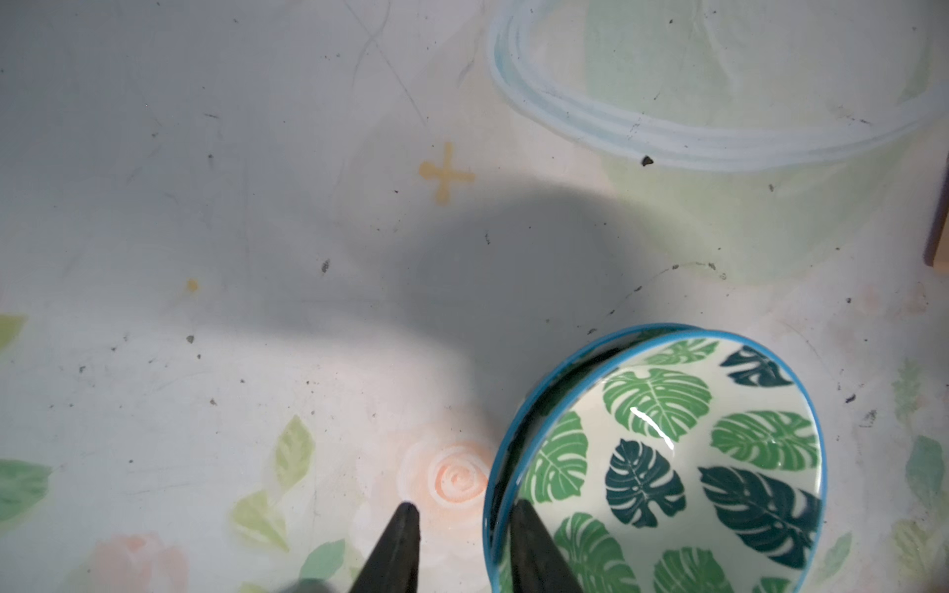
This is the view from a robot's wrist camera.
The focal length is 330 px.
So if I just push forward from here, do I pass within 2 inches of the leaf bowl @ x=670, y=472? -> No
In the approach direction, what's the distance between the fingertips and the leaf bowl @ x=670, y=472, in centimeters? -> 3.8 centimeters
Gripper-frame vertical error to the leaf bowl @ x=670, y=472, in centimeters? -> Down by 3.6 centimeters
